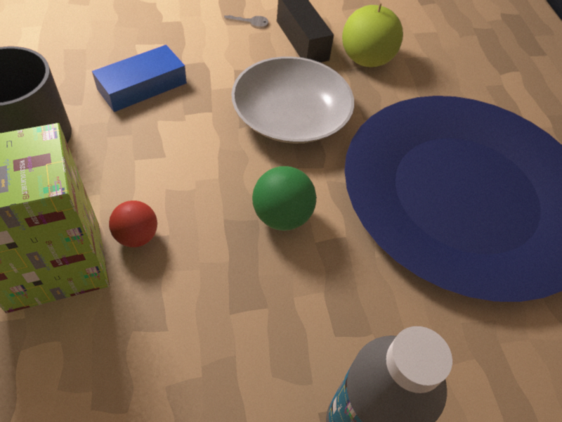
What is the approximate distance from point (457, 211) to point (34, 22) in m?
0.532

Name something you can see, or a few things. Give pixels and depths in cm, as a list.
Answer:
- block [140,77]: 53.0 cm
- key [253,21]: 63.6 cm
- ball [284,198]: 42.0 cm

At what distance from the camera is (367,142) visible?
515mm

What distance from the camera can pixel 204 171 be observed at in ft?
1.626

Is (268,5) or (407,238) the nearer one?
(407,238)

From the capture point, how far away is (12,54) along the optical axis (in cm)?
47.1

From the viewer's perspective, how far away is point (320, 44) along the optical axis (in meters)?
0.582

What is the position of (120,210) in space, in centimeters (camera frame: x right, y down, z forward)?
(-13.2, 0.0, 41.7)

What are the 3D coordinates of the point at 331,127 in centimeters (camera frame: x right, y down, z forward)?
(5.2, -8.6, 52.5)

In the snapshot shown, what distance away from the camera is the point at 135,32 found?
612 mm

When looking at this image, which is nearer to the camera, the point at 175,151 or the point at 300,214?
the point at 300,214

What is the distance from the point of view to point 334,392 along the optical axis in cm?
38.2

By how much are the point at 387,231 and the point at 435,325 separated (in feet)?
0.297

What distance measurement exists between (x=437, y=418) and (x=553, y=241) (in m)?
0.264

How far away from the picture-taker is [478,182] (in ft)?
1.666

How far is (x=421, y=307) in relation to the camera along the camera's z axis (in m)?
0.428

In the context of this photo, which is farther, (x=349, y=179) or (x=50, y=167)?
(x=349, y=179)

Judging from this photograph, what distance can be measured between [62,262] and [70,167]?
0.071m
